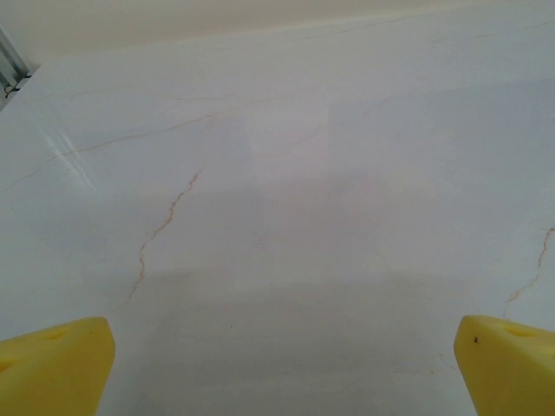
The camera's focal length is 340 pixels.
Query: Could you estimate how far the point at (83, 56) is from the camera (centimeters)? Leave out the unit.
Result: 39.6
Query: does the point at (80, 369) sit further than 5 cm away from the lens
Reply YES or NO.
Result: YES
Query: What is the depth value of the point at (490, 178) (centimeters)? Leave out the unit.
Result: 20.6
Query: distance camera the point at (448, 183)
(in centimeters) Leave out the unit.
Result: 20.7
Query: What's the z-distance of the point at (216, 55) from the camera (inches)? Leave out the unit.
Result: 14.0
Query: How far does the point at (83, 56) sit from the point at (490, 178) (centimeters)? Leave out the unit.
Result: 43.5
